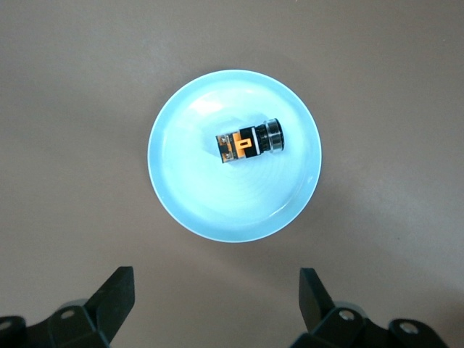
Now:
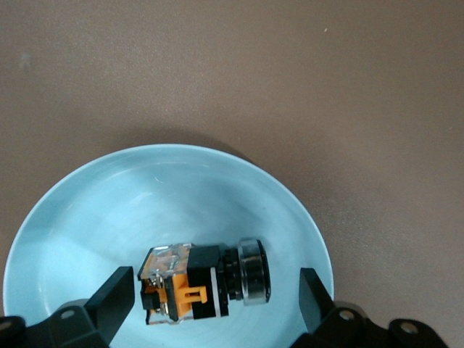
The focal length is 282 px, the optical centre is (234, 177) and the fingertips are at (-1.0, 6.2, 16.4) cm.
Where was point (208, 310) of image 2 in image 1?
[253, 152]
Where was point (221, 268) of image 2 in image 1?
[257, 129]
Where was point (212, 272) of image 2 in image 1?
[252, 130]
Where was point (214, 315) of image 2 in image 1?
[257, 154]
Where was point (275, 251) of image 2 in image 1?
[287, 129]
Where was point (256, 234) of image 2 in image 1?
[274, 117]
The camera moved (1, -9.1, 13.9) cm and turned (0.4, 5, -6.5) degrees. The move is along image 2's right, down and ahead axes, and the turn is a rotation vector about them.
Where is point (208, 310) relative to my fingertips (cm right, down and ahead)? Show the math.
Match in image 1: (253, 152)
Lens distortion: small
Corrected for the turn = (253, 152) rotated by (-0.4, -5, 6.5) degrees = (231, 155)
Disparity in y = 155 - 310 = -155 px
Pixels from centre = 155 - 177 = -22 px
Depth = (focal length * move down - pixels from centre * move ahead) / disparity = (282 * (-9.1) - (-22) * 13.9) / (-155) = (-2566.2 - (-305.8)) / (-155) = -2260.4 / (-155) = 14.6 cm
Right of the camera = (x - centre x) * depth / focal length = (208 - 234) * 14.6 / 282 = -1.3 cm
Down from the camera = (y - centre y) * depth / focal length = (310 - 177) * 14.6 / 282 = 6.9 cm
Offset = (right, down, depth) - fingertips = (-1.3, 6.9, 14.6) - (-1.0, 6.2, 16.4) = (-0.3, 0.7, -1.8) cm
Would the fingertips close on that exact spot? yes
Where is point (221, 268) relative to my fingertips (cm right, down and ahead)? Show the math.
Match in image 1: (257, 129)
Lens distortion: small
Corrected for the turn = (257, 129) rotated by (-0.4, -5, 6.5) degrees = (238, 133)
Disparity in y = 133 - 268 = -135 px
Pixels from centre = 133 - 177 = -44 px
Depth = (focal length * move down - pixels from centre * move ahead) / disparity = (282 * (-9.1) - (-44) * 13.9) / (-135) = (-2566.2 - (-611.6)) / (-135) = -1954.6 / (-135) = 14.5 cm
Right of the camera = (x - centre x) * depth / focal length = (221 - 234) * 14.5 / 282 = -0.7 cm
Down from the camera = (y - centre y) * depth / focal length = (268 - 177) * 14.5 / 282 = 4.7 cm
Offset = (right, down, depth) - fingertips = (-0.7, 4.7, 14.5) - (-1.0, 6.2, 16.4) = (0.3, -1.5, -1.9) cm
Would the fingertips close on that exact spot? maybe
